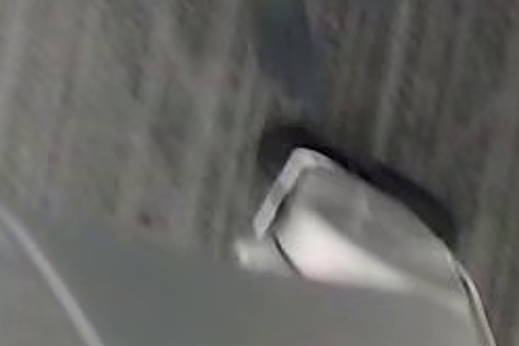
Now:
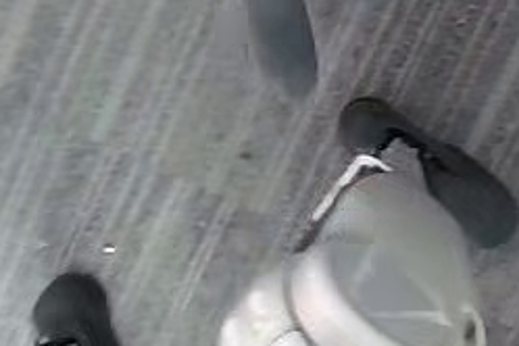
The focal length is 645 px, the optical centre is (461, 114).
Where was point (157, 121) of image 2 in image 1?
[38, 209]
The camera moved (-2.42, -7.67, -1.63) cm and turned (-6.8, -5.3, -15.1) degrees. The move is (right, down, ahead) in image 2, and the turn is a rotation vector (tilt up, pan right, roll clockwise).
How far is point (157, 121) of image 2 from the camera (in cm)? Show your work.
Match in image 1: (38, 209)
Lens distortion: small
Corrected for the turn = (38, 209) rotated by (6.8, 5.3, 15.1) degrees = (119, 30)
Disparity in y = 30 - 121 = -91 px
Pixels from centre = 30 - 114 = -84 px
Depth = (focal length · move down - pixels from centre · move ahead) / disparity = (645 · (-7.67) - (-84) · (-1.63)) / (-91) = (-4947.15 - 136.92) / (-91) = -5084.07 / (-91) = 55.9 cm
